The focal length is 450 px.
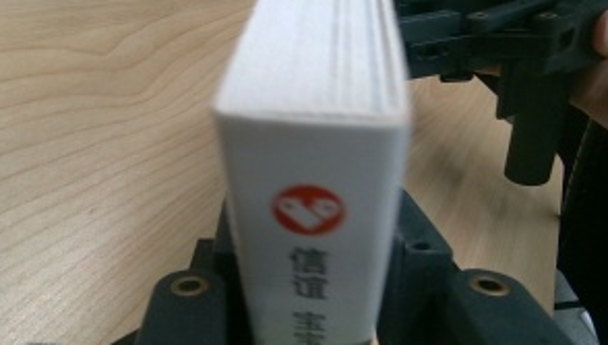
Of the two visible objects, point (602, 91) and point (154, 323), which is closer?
point (154, 323)

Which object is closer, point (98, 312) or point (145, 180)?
point (98, 312)

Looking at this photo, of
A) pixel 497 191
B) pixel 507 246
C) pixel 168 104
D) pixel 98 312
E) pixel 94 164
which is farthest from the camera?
pixel 497 191

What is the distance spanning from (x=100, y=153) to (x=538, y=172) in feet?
0.750

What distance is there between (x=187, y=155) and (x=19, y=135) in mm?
61

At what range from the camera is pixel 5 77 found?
0.501ft

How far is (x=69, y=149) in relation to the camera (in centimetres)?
15.0

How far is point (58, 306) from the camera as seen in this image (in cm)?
11.7

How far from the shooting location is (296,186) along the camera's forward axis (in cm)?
5.2

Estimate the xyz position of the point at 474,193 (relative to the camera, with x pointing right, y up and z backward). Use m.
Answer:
(0.113, -0.014, -0.309)

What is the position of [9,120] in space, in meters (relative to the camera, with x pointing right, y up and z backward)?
(-0.100, 0.018, -0.143)

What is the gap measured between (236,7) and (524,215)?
0.245 meters

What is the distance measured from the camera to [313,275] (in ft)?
0.203

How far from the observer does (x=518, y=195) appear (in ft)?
1.149

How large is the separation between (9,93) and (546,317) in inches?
6.63

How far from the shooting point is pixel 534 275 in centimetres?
28.6

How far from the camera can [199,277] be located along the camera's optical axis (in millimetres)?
73

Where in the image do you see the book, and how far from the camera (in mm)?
(313, 191), 53 mm
